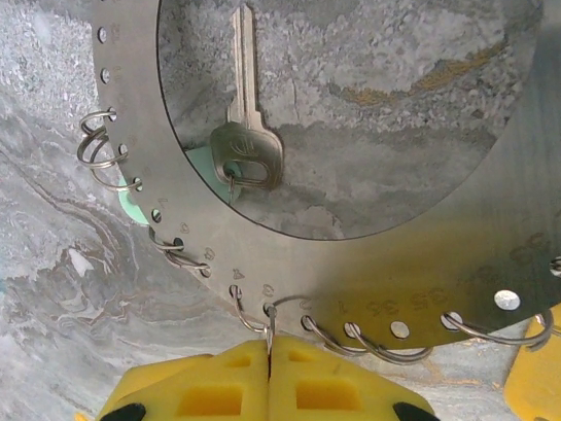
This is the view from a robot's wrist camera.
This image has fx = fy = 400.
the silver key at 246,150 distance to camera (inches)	5.0
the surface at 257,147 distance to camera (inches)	4.9
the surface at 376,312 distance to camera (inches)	3.8
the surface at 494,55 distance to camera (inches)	3.3
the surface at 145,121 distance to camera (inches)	4.7
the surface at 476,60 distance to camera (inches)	3.4
